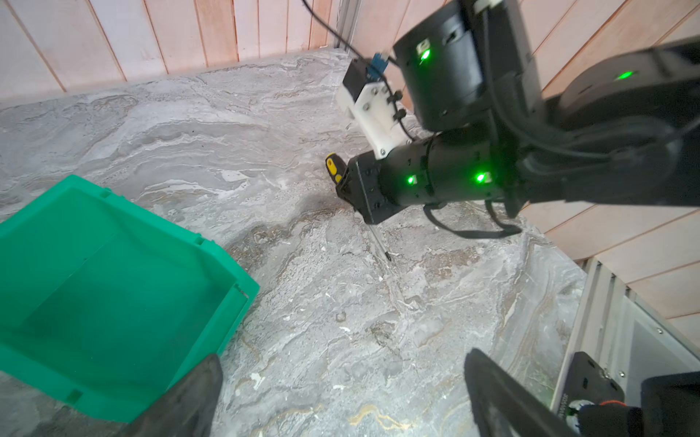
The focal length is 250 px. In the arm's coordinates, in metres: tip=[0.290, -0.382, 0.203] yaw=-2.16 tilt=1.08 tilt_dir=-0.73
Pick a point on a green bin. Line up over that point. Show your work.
Green bin: pixel (113, 283)
Where the gripper would land: (294, 387)
Offset right in the image ~ -0.189 m
Offset up in the image ~ 0.083 m
Image right, in the arm's axes = (cos(yaw), sin(yaw)) = (cos(-2.16), sin(-2.16)) = (-0.556, -0.831)
Image up, in the arm's axes = (-sin(yaw), cos(yaw)) = (0.831, -0.556)
Move = offset right * image right + offset up * image up = -0.189 * (-0.556, -0.831) + 0.083 * (0.831, -0.556) = (0.174, 0.111) m
Goal = tip + move = (0.290, -0.382) + (0.174, 0.111) = (0.464, -0.271) m
Distance to move = sqrt(0.174**2 + 0.111**2) = 0.206 m
Lined up already (within 0.02 m)? 0.206 >= 0.02, so no
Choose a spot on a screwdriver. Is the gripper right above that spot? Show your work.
Screwdriver: pixel (335, 168)
Where the gripper would land: (294, 387)
Offset right in the image ~ 0.023 m
Offset up in the image ~ 0.228 m
Image right, in the arm's axes = (cos(yaw), sin(yaw)) = (cos(-2.16), sin(-2.16)) = (-0.556, -0.831)
Image up, in the arm's axes = (-sin(yaw), cos(yaw)) = (0.831, -0.556)
Move = offset right * image right + offset up * image up = 0.023 * (-0.556, -0.831) + 0.228 * (0.831, -0.556) = (0.177, -0.146) m
Goal = tip + move = (0.290, -0.382) + (0.177, -0.146) = (0.467, -0.528) m
Distance to move = sqrt(0.177**2 + (-0.146)**2) = 0.229 m
Lined up (within 0.02 m)? 0.229 >= 0.02, so no
